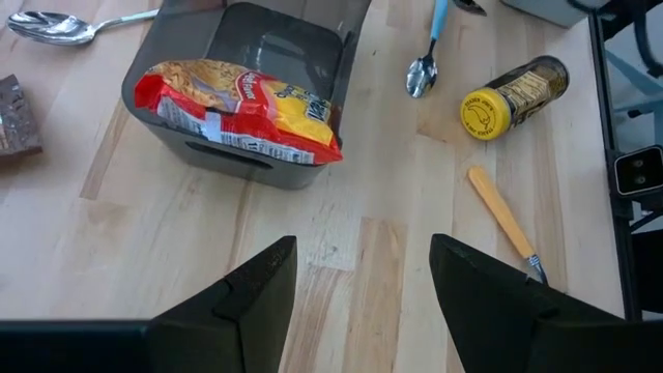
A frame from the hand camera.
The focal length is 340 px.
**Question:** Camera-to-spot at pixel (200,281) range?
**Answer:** About 25.2 cm from the camera.

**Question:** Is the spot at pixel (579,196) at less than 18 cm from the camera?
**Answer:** no

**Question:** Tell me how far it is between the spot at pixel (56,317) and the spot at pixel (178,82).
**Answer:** About 18.5 cm apart.

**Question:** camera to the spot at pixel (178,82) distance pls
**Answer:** 17.7 cm, roughly.

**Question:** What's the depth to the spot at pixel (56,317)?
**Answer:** About 22.6 cm.

